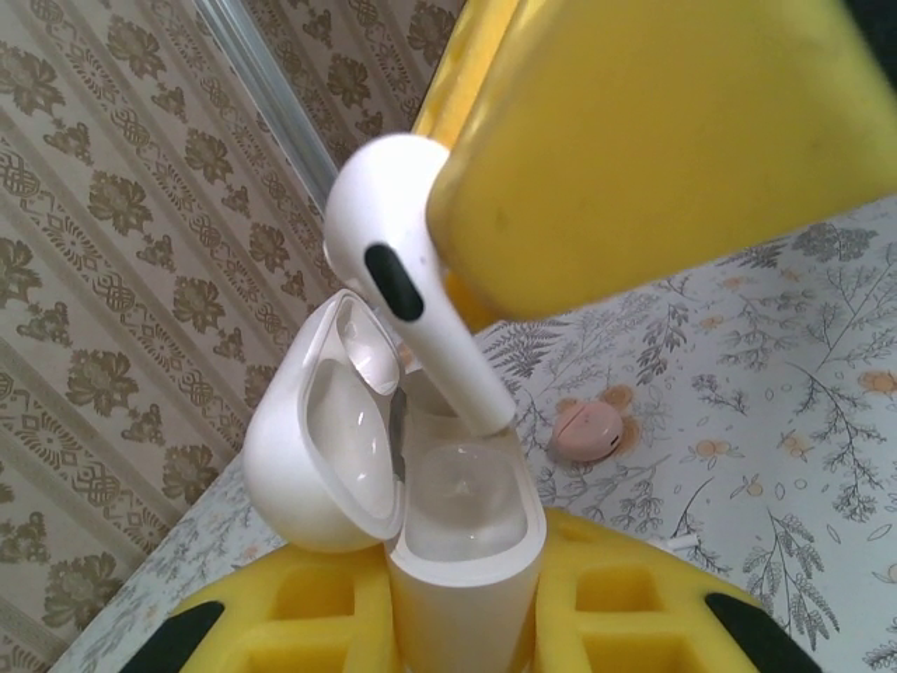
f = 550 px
<question>If a hook dragged the pink round disc horizontally until it reached the nearer side edge of the picture, would it move right or left?</question>
<answer>Right</answer>
<question>Which border of the image, left or right, is nearer to the pink round disc?</question>
<answer>Right</answer>
